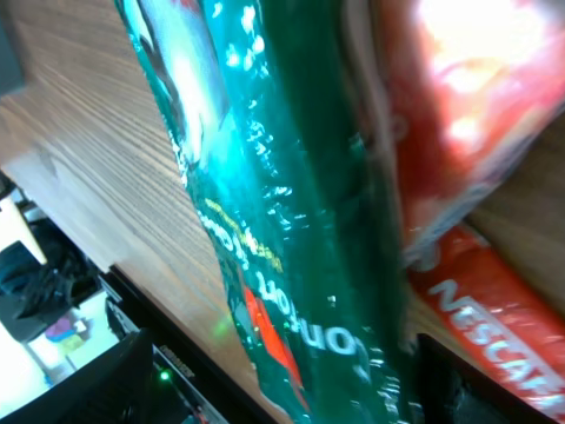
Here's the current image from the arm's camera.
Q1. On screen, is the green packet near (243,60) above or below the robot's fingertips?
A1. Above.

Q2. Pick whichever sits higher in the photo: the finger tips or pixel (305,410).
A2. The finger tips.

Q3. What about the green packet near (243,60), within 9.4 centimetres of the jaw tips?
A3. Yes.

